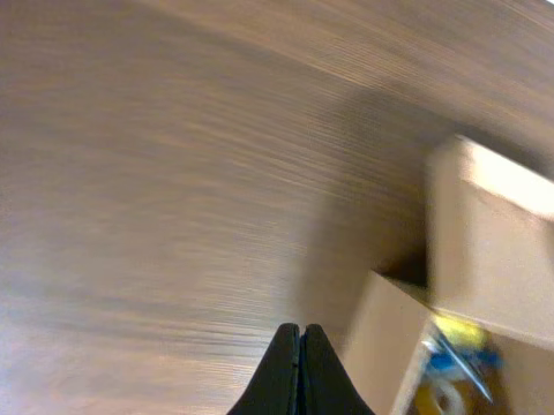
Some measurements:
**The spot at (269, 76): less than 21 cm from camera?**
No.

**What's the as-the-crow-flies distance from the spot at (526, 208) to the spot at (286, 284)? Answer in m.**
0.251 m.

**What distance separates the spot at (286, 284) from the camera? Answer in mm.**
350 mm.

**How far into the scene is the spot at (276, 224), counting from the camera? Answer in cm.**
34.1 cm.

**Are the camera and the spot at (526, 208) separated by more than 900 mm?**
No.

